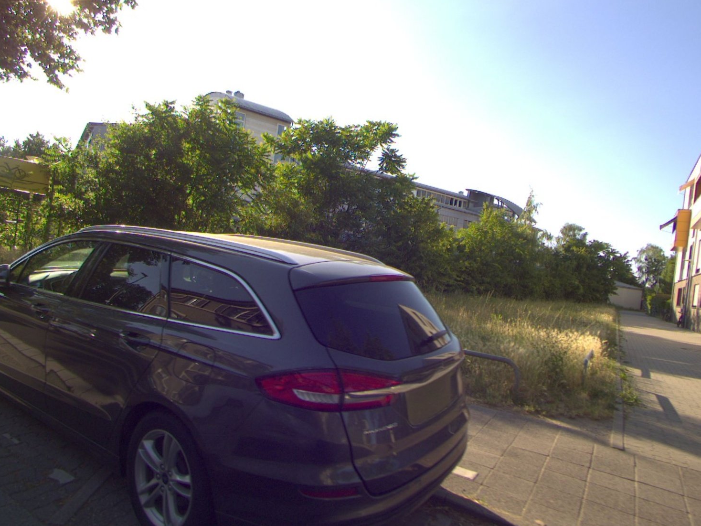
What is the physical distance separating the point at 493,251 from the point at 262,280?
39.5 meters

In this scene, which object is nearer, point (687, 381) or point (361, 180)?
point (687, 381)

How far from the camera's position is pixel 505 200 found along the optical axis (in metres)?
73.3

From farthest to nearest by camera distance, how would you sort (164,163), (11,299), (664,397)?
(164,163), (664,397), (11,299)

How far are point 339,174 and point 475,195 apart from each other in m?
57.2

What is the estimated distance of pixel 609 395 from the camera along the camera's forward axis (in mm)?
5909

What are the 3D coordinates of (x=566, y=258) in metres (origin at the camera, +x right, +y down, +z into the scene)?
(26.37, -0.48, 58.24)

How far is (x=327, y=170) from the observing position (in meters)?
23.0

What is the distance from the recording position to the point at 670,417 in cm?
562

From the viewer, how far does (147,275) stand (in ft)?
8.49

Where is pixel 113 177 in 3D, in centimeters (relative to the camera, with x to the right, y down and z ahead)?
(-901, -315, 1775)

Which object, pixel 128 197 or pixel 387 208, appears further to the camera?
pixel 387 208

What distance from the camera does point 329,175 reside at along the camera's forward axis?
2357cm

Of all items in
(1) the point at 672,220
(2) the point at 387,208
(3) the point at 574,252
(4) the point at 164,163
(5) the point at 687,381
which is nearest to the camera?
(5) the point at 687,381

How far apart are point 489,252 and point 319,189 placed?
1994 cm

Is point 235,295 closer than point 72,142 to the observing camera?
Yes

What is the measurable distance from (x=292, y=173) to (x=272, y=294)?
78.8 ft

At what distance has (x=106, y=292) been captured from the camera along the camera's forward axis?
9.73 ft

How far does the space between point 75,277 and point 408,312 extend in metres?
2.15

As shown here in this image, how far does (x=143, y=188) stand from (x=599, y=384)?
594 inches

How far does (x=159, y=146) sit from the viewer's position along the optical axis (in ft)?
54.8

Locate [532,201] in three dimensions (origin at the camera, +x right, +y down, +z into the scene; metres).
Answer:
(17.27, -5.64, 45.48)

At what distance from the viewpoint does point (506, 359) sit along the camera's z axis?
5569 millimetres
